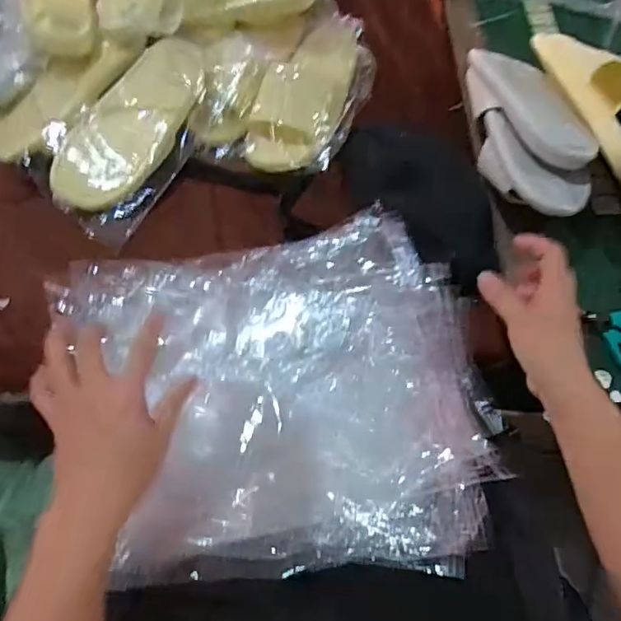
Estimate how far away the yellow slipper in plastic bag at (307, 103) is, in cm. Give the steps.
Edges: (329, 17), (276, 172)
Real size ≈ 21.9 cm
Size in the image = √((329 − 276)² + (172 − 17)²) = 164 px
Focal length ≈ 530 px
Distance from the camera = focal length × real size / size in the image = 530 × 21.9 / 164 = 70.8 cm
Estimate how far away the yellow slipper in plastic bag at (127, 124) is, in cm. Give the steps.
Edges: (201, 49), (60, 205)
Real size ≈ 26.6 cm
Size in the image = √((201 − 60)² + (205 − 49)²) = 210 px
Distance from the camera = focal length × real size / size in the image = 530 × 26.6 / 210 = 67.1 cm
